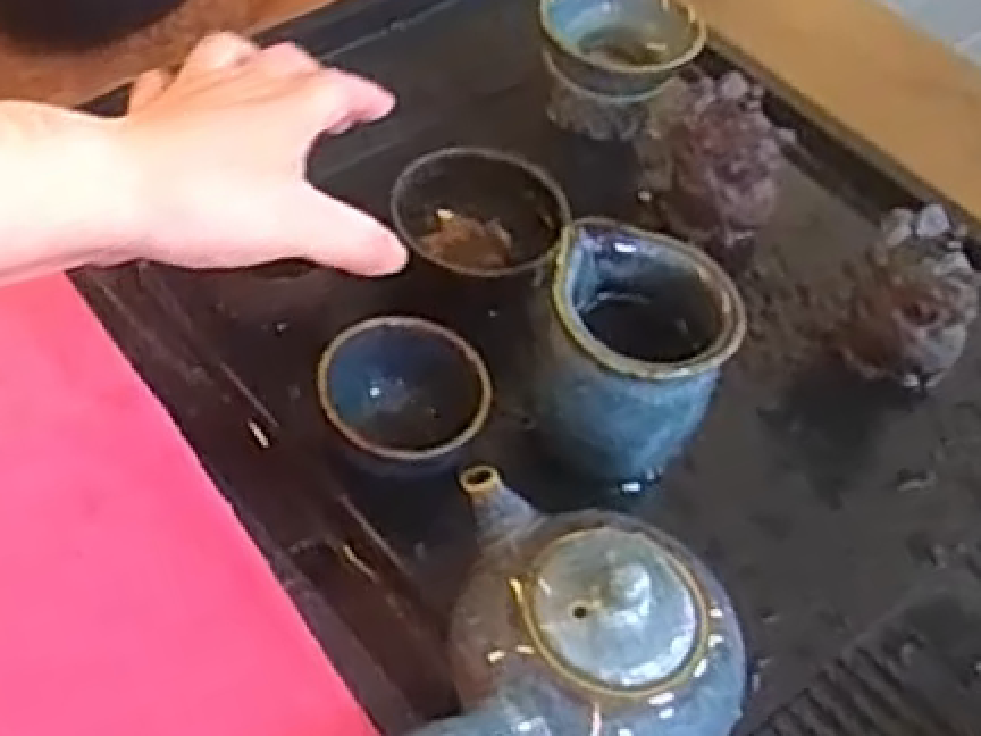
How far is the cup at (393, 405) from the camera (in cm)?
49.4
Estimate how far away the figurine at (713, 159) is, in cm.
57.6
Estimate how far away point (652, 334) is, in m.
0.46
